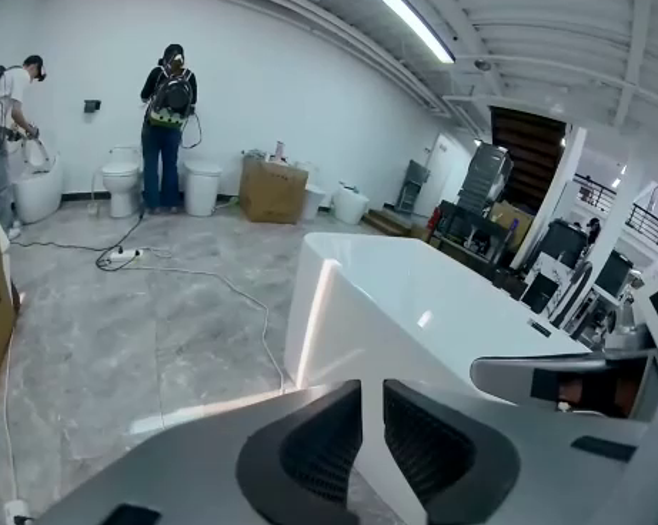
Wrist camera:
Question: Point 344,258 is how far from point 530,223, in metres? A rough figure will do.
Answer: Approximately 2.9 metres.

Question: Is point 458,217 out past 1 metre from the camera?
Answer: Yep.

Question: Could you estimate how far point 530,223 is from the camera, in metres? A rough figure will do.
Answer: Approximately 2.1 metres.

